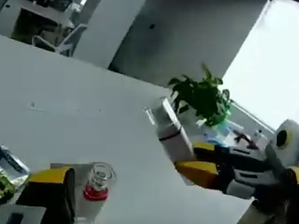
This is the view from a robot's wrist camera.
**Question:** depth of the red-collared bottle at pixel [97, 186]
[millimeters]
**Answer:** 252 mm

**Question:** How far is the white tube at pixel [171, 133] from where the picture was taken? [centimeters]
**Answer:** 20.7 cm

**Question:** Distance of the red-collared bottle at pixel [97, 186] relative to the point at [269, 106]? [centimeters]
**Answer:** 241.0 cm

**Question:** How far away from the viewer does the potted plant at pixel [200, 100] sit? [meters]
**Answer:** 1.017 m

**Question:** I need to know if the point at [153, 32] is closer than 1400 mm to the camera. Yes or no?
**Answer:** no

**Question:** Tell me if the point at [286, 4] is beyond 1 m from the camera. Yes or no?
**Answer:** yes

